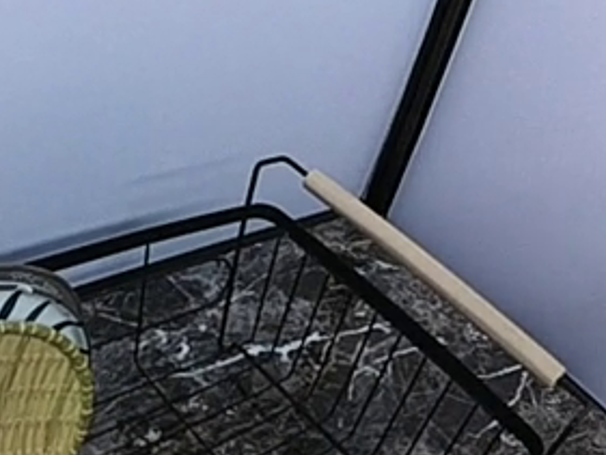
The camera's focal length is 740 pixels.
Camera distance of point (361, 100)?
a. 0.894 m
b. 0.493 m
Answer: a.
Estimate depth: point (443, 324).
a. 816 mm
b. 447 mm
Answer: a.
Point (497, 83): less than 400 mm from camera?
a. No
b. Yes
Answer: a.
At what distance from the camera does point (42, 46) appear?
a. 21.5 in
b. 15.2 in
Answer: a.
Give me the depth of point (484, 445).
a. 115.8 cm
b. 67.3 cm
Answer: b.
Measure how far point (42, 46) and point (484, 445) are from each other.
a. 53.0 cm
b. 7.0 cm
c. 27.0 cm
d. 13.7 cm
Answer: a.
